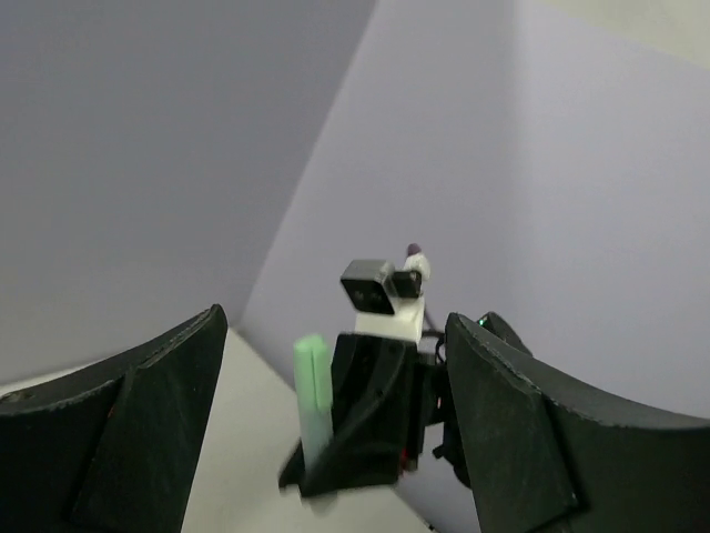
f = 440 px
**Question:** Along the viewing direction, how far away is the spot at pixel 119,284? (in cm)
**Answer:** The camera is 75.3 cm from the spot at pixel 119,284.

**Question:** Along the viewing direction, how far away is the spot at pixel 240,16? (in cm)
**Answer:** The camera is 64.0 cm from the spot at pixel 240,16.

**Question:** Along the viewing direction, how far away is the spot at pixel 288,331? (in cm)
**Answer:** The camera is 101.8 cm from the spot at pixel 288,331.

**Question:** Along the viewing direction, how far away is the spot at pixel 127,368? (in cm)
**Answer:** The camera is 9.2 cm from the spot at pixel 127,368.

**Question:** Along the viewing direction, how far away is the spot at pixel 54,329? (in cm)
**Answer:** The camera is 70.4 cm from the spot at pixel 54,329.

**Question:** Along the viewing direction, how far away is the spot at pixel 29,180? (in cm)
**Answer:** The camera is 54.8 cm from the spot at pixel 29,180.

